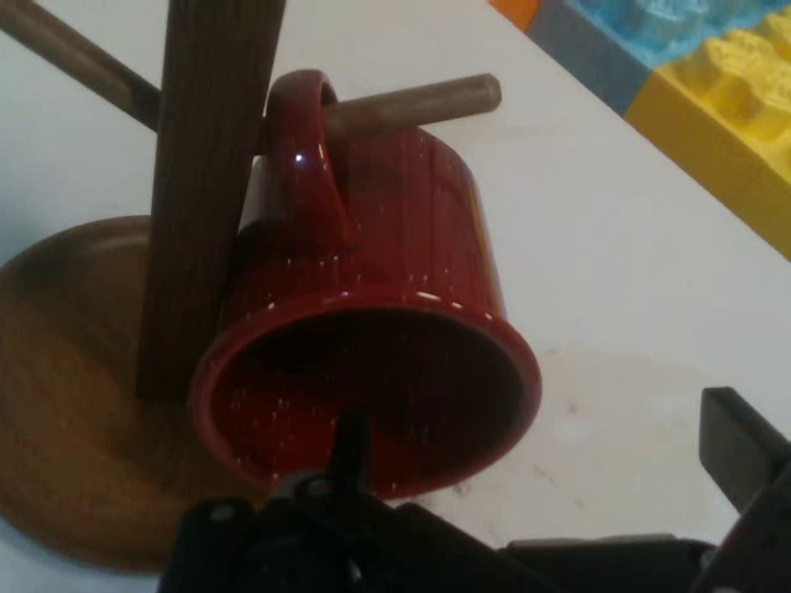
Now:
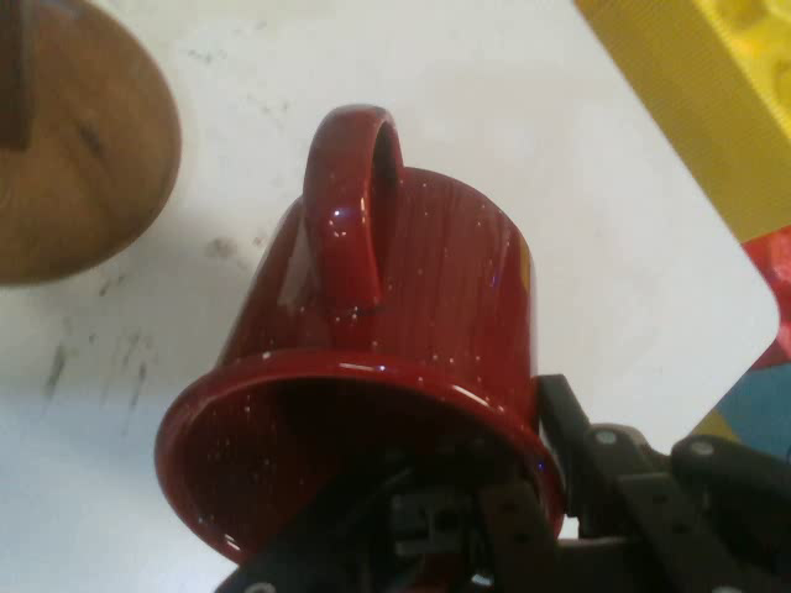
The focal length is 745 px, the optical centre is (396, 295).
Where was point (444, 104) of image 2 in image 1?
[622, 316]
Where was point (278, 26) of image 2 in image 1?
hidden
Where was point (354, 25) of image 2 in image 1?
[511, 249]
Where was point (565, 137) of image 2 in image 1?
[761, 340]
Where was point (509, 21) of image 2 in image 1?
[663, 231]
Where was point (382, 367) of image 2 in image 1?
moved
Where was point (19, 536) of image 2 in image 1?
out of view
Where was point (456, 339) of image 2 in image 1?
moved
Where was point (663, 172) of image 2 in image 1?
out of view
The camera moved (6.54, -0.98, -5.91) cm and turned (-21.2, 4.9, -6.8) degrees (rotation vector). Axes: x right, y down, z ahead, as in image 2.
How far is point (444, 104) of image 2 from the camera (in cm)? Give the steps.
Match in image 1: (622, 316)
Lens distortion: small
With the camera's turn undone = (622, 316) rotated by (21.2, -4.9, 6.8) degrees = (576, 58)
Shift in x = 576 − 444 = 132 px
Pixels from centre = 576 − 396 = 180 px
Depth = (focal length × move right − pixels from centre × move ahead) / shift = (745 × 6.54 − 180 × (-5.91)) / 132 = (4872.3 − (-1063.8)) / 132 = 5936.1 / 132 = 45.0 cm
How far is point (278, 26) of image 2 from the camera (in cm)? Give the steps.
Match in image 1: hidden, so can't triangulate
Depth by eye ≈ 41.9 cm
